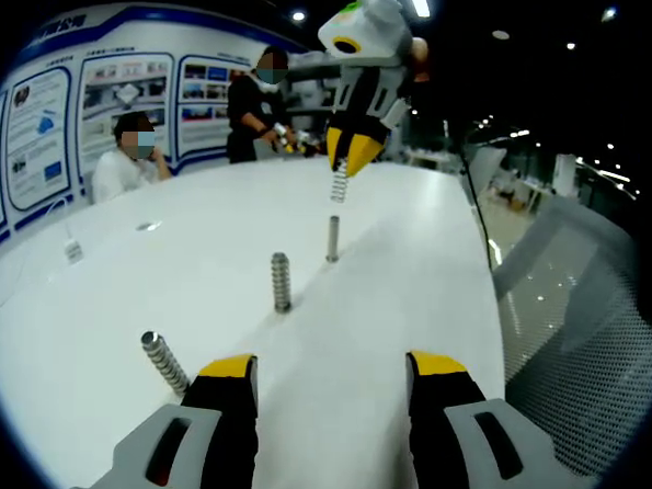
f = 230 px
(1) Please tell me the depth of the loose spring located at 340,181 as seen from the camera. [mm] A rough figure will do. Say it as you would aloud.
Solution: two hundred thirty-seven millimetres
(2) Please tell me the depth of the spot at pixel 253,252 as seen from the camera. [mm] A rough figure will do. Say it as you would aloud.
Solution: three hundred four millimetres
(3) Please tell me the depth of the spot at pixel 426,337 as seen from the camera. [mm] A rough figure will do. Say it as you would aloud.
Solution: one hundred eighty-three millimetres
(4) Please tell me the depth of the spot at pixel 516,281 as seen from the camera. [mm] A rough figure will do. Say it as you would aloud.
Solution: two hundred forty millimetres
(5) Please tell me the depth of the spot at pixel 242,232 as seen from the camera. [mm] A rough figure will do. Say it as you would aloud.
Solution: three hundred sixty millimetres
(6) Please tell me the depth of the spot at pixel 419,298 as seen from the camera. [mm] A rough figure will do. Say it as you would aloud.
Solution: two hundred thirty-two millimetres
(7) The loose spring located at 340,181 from the spot at pixel 426,337, distance? [mm] A rough figure will do. Say it as you would aloud.
Solution: one hundred seventy-five millimetres
